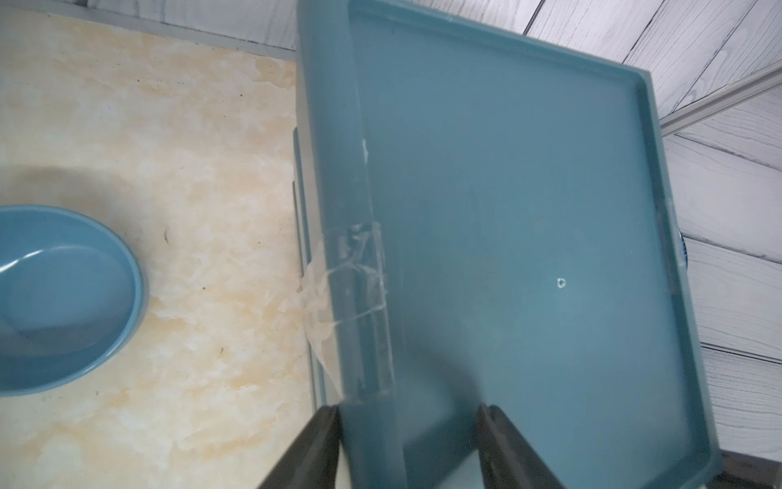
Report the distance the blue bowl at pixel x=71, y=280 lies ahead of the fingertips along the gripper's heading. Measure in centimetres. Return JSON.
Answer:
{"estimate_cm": 11.8}
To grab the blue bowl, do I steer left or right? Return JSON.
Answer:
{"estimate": "left"}
